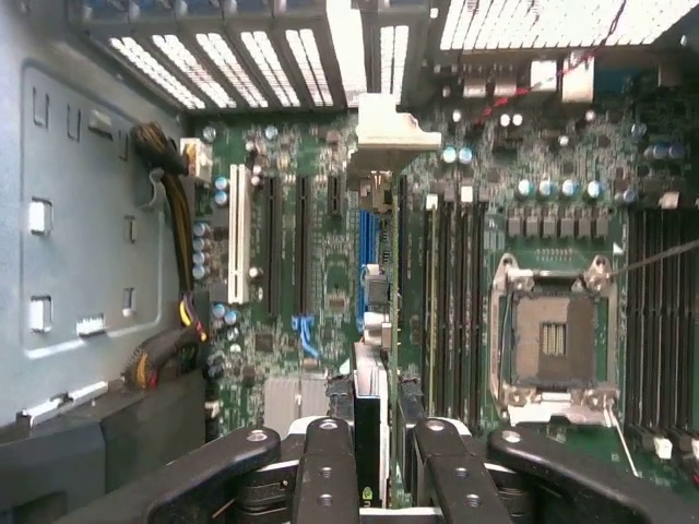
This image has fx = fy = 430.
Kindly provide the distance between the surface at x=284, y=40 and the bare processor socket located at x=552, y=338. 0.225 metres
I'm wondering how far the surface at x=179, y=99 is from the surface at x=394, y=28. 0.146 metres
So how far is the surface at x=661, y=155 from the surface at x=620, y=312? 0.097 metres
